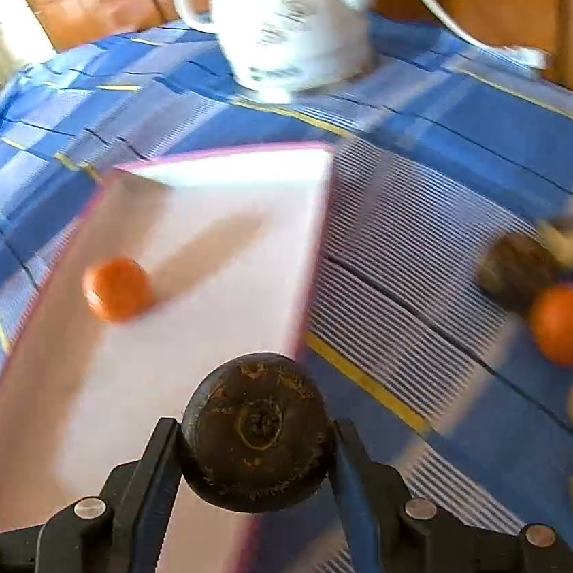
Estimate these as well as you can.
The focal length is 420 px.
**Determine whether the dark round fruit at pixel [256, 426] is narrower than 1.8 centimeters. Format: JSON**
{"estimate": false}

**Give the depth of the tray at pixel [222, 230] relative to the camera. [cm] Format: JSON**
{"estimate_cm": 28.4}

